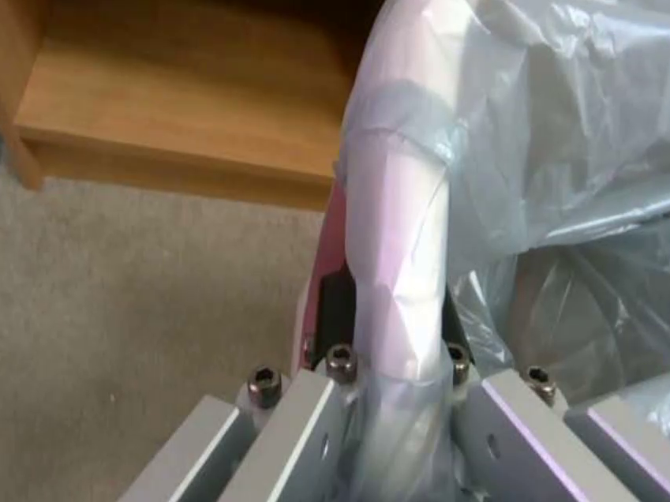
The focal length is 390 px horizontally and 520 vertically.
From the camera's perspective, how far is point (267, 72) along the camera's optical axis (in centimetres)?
47.0

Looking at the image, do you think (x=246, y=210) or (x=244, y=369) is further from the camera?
(x=246, y=210)

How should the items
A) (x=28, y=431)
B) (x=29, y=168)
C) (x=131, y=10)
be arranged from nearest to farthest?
(x=28, y=431) < (x=29, y=168) < (x=131, y=10)

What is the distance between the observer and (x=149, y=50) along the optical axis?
42.9 cm

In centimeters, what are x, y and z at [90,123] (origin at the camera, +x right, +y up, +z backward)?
(-23.4, 9.2, -37.1)

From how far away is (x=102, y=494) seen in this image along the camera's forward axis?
1.052ft

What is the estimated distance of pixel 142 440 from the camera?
1.130ft

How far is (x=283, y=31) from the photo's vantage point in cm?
51.0

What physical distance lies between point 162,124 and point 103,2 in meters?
0.146

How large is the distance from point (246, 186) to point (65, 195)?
18.7 centimetres

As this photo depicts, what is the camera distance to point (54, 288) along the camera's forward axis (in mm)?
369

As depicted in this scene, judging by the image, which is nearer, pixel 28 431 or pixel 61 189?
pixel 28 431

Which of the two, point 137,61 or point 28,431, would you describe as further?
point 137,61

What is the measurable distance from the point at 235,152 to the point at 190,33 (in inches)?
5.54

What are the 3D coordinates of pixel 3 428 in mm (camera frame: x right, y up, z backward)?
(-273, -110, -317)

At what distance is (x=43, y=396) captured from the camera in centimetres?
33.4

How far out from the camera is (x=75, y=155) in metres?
0.393

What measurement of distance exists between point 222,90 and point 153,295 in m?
0.184

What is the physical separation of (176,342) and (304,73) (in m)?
0.285

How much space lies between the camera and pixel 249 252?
447mm

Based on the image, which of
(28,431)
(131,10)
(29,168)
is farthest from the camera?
(131,10)

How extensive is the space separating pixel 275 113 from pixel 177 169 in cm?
11.8

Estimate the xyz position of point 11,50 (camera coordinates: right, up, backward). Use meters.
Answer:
(-0.281, 0.131, -0.336)
